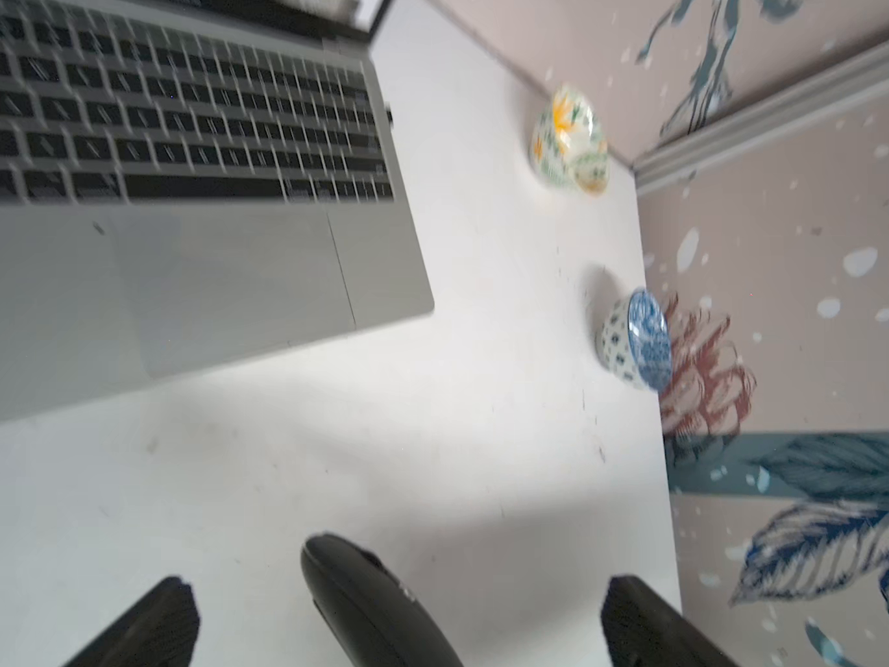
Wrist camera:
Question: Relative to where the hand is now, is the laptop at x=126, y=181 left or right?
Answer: Left

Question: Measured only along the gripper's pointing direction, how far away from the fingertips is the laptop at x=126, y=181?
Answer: ~7.5 inches

